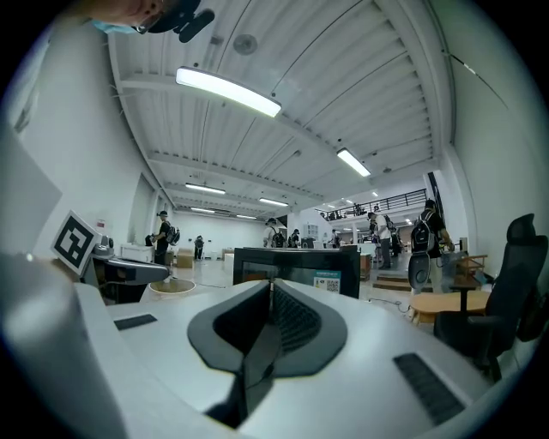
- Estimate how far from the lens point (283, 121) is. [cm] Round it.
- Approx. 162 cm.
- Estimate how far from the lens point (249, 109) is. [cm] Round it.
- Approx. 147 cm.
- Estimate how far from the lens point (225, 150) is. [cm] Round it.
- Approx. 242 cm.
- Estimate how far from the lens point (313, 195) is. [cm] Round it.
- Approx. 448 cm.
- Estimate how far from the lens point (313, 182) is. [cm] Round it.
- Approx. 369 cm.
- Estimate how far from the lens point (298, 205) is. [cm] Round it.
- Approx. 489 cm.
